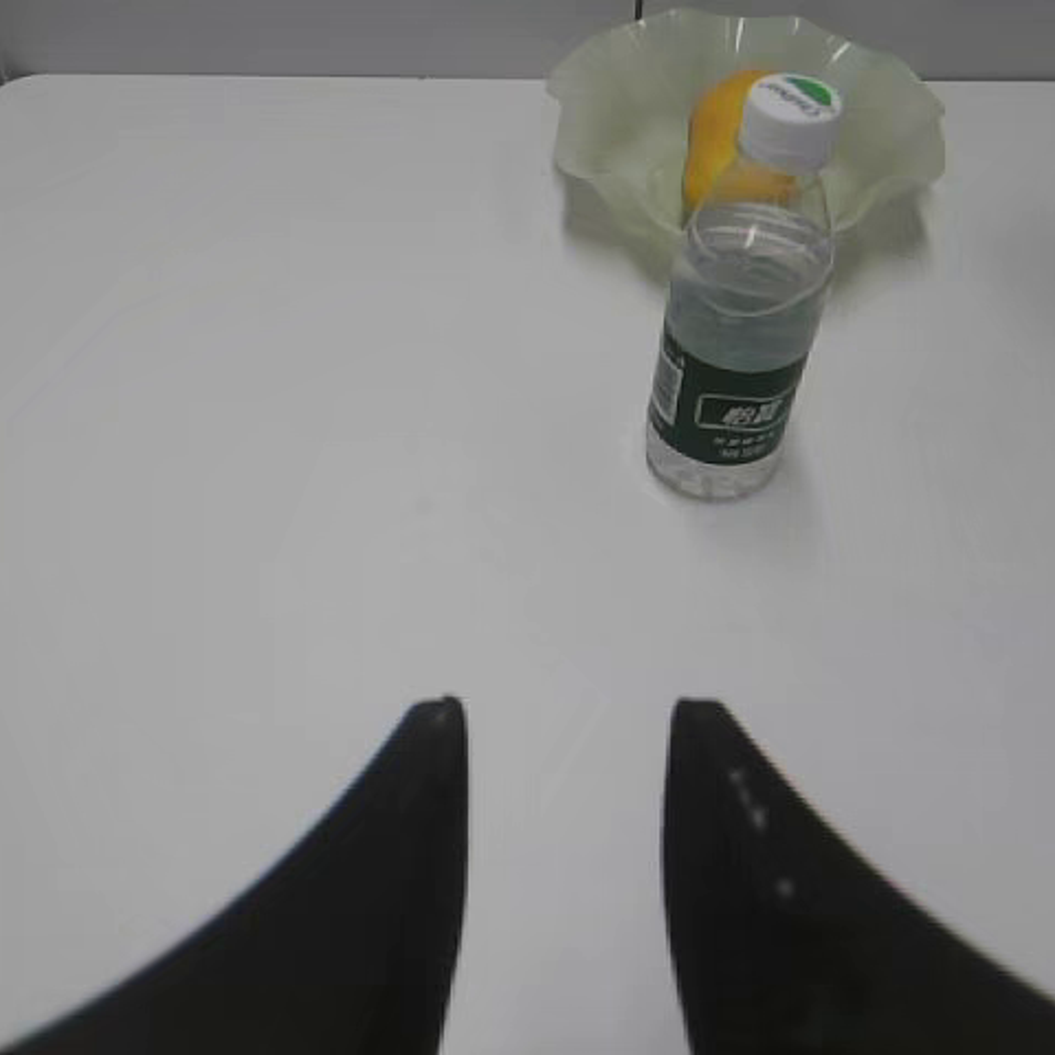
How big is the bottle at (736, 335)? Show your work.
Actual size ≈ 16.6 cm
Edge pixels: (698, 495), (798, 78)
Size in the image = √((798 - 698)² + (495 - 78)²) = 429 px
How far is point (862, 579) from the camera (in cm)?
43.1
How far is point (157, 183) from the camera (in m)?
0.599
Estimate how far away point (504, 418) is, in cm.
48.4
